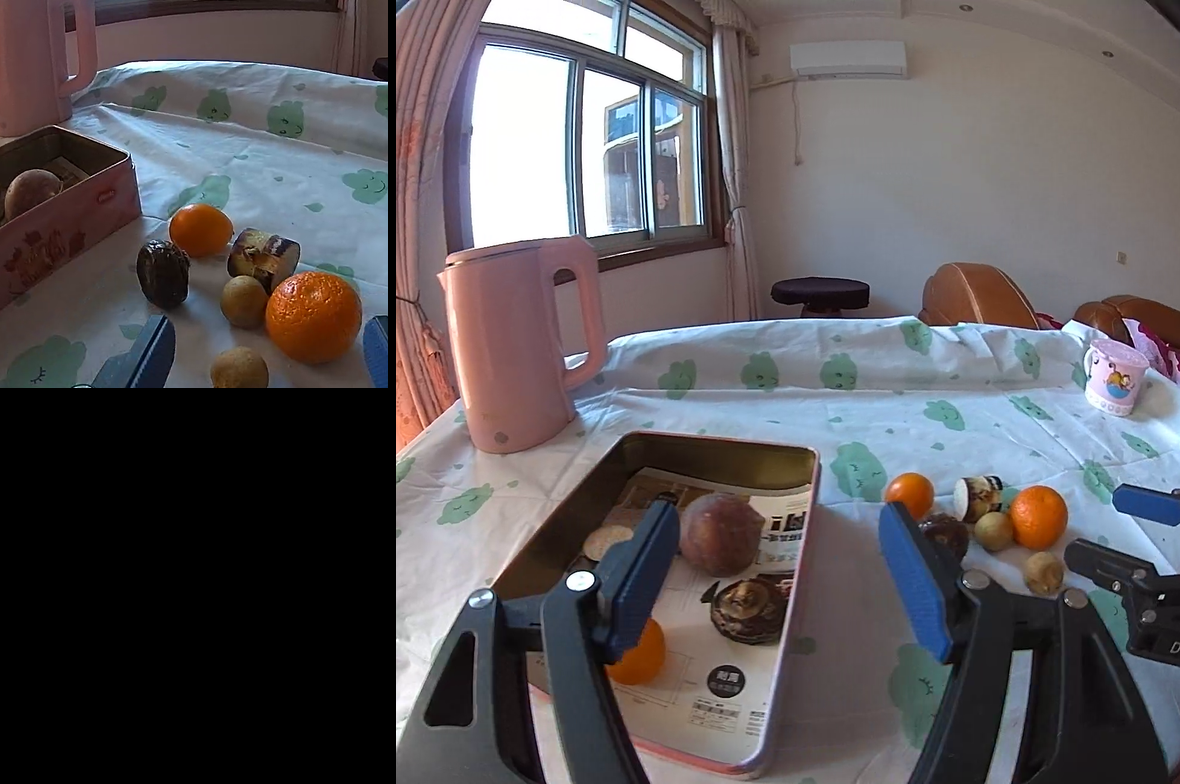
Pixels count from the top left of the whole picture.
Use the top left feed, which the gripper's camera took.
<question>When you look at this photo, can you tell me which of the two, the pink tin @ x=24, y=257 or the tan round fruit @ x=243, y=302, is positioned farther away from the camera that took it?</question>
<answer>pink tin</answer>
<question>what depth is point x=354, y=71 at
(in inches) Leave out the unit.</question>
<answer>83.6</answer>
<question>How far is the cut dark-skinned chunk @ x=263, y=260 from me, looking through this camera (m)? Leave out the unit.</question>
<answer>0.191</answer>
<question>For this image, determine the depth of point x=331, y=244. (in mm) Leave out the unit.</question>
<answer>234</answer>
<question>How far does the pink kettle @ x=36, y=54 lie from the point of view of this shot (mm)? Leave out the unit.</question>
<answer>445</answer>
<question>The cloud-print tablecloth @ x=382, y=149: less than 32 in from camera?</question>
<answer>Yes</answer>
